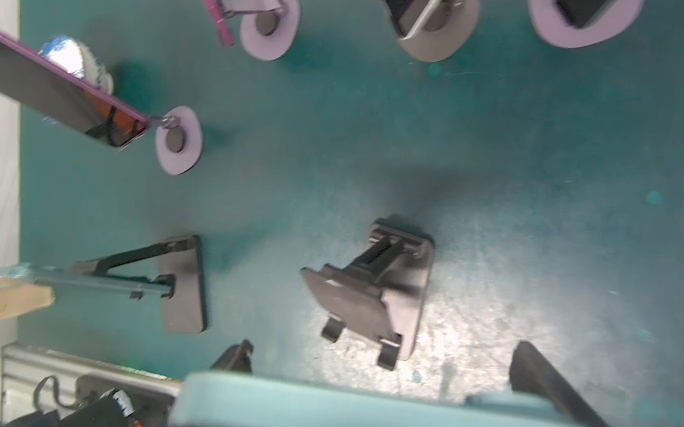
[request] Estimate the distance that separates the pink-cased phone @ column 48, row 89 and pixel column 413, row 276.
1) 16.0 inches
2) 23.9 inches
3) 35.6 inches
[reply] 1) 16.0 inches
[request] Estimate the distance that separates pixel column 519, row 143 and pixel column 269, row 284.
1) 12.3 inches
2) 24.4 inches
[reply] 1) 12.3 inches
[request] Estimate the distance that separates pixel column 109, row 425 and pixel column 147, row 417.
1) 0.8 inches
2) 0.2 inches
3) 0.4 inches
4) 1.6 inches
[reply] 4) 1.6 inches
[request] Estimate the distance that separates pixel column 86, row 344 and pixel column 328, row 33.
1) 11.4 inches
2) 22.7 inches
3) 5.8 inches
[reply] 2) 22.7 inches
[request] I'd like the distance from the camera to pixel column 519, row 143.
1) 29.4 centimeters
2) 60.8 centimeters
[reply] 1) 29.4 centimeters
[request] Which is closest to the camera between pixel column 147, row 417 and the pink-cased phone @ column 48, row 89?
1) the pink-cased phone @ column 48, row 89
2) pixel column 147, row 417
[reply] 1) the pink-cased phone @ column 48, row 89
